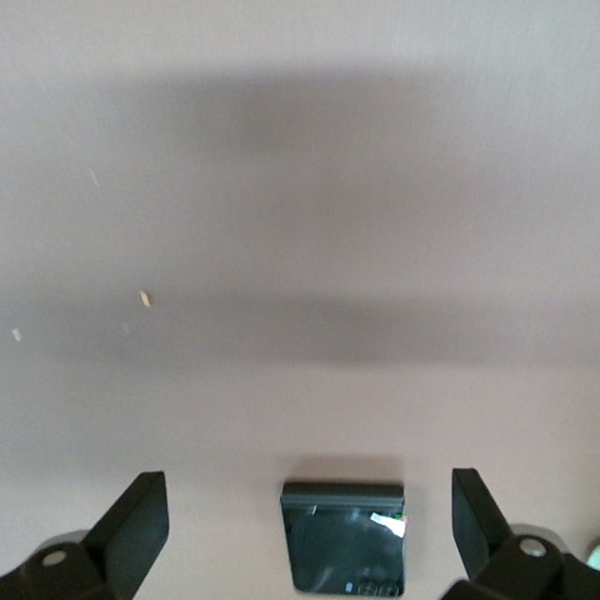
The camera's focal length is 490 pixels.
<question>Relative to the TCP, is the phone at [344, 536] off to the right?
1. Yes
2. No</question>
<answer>1.</answer>
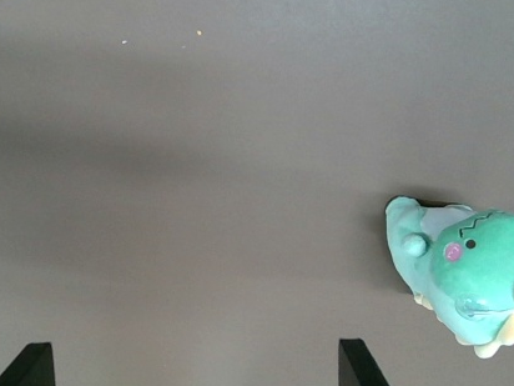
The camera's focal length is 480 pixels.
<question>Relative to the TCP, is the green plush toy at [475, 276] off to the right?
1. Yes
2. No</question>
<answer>1.</answer>
